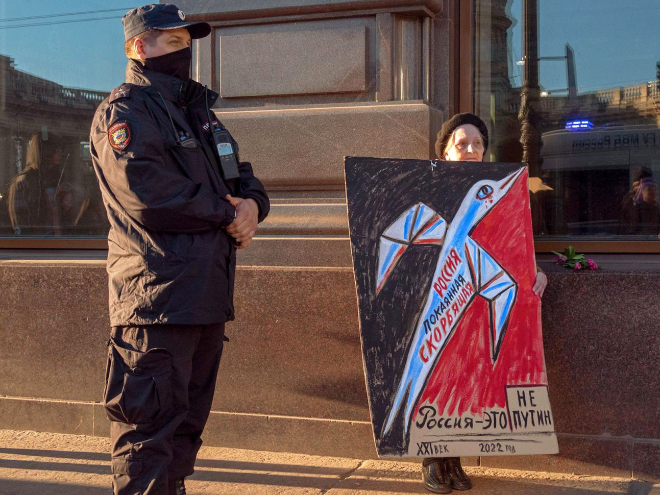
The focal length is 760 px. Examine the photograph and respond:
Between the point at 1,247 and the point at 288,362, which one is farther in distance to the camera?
the point at 1,247

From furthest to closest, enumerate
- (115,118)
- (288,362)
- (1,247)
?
(1,247) > (288,362) > (115,118)

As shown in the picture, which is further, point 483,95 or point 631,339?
point 483,95

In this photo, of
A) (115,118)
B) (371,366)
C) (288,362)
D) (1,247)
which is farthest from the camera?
(1,247)

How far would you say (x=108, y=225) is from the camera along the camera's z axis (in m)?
5.40

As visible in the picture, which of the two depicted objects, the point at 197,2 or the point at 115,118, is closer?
the point at 115,118

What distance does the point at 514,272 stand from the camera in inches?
143

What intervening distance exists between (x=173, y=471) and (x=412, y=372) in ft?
3.87

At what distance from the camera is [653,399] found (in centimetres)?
382

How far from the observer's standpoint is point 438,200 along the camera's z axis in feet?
11.9

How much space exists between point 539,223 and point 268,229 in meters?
1.64

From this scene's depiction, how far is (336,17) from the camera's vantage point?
4453 mm

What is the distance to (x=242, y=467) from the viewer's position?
4.08 m

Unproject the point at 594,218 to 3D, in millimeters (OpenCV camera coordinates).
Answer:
(1583, -173, 4545)

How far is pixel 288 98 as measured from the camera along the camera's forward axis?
15.1ft

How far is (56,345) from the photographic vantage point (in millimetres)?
4701

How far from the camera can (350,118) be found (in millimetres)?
4379

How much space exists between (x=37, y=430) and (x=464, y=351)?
110 inches

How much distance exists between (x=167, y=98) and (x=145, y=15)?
34 cm

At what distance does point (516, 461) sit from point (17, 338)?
3110mm

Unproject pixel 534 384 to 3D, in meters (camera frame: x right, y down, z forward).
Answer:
(0.97, 0.65, 3.59)

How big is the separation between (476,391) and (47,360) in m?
2.70

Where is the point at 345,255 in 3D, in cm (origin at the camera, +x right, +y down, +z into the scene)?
(9, 5, 427)
